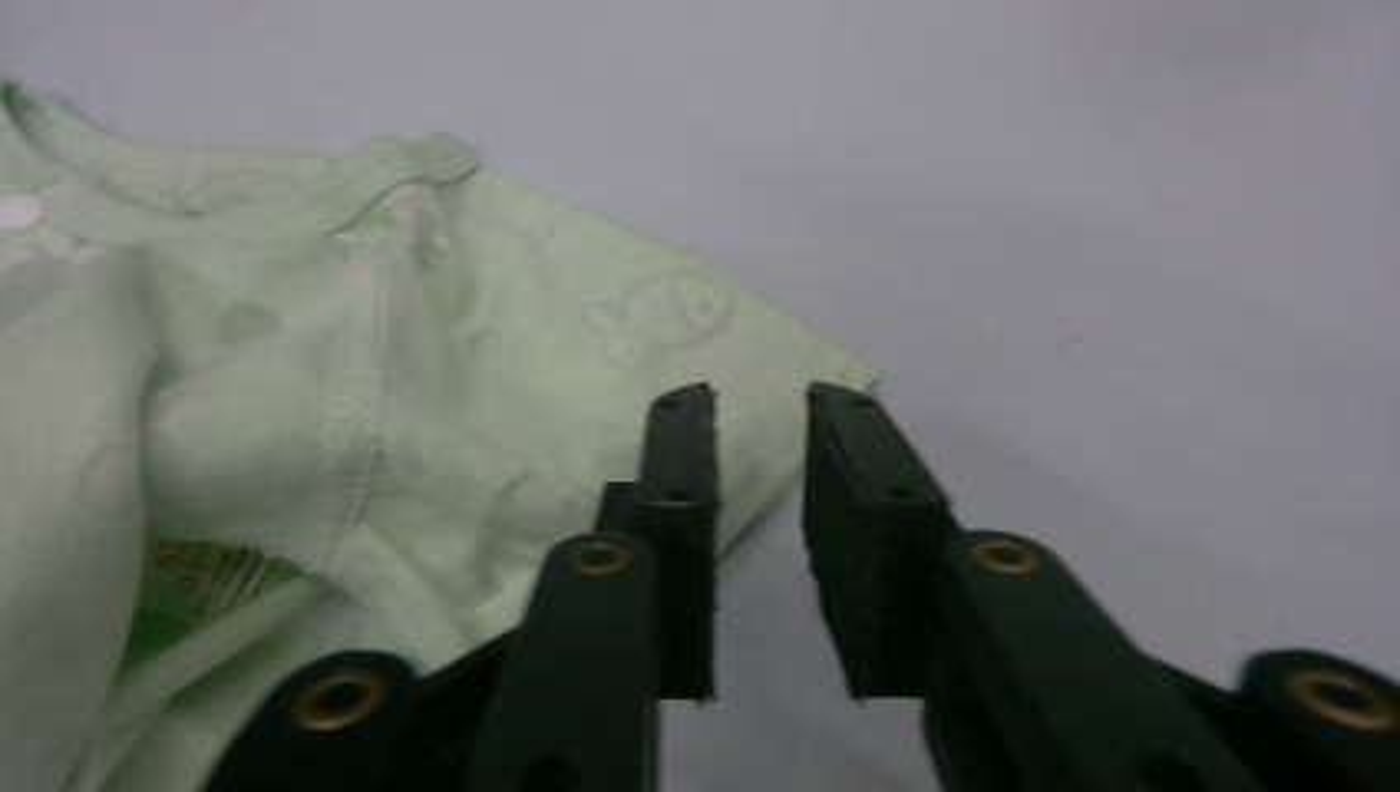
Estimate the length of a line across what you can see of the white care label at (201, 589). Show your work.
Real span ≈ 1.0 cm
Opposite edges: (196, 620), (209, 542)
Span in pixels = √((209 − 196)² + (620 − 542)²) = 79 px
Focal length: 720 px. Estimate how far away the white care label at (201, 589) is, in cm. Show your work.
Depth = focal length × real span / span in pixels = 720 × 1.0 / 79 = 9.1 cm
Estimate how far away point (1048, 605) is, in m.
0.06
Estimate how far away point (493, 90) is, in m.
0.18
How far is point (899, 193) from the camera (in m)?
0.16
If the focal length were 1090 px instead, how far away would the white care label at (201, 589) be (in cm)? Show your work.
Depth = focal length × real span / span in pixels = 1090 × 1.0 / 79 = 13.8 cm
